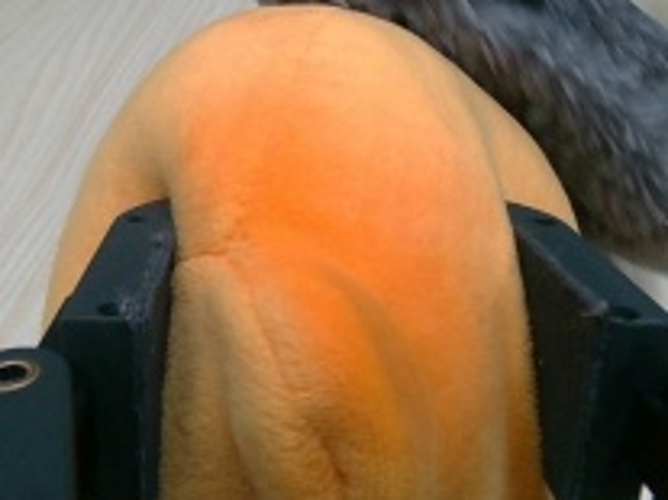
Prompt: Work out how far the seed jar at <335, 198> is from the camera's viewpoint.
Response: I can't find the seed jar in this picture.

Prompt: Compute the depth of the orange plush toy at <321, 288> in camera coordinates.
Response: 8.1 centimetres

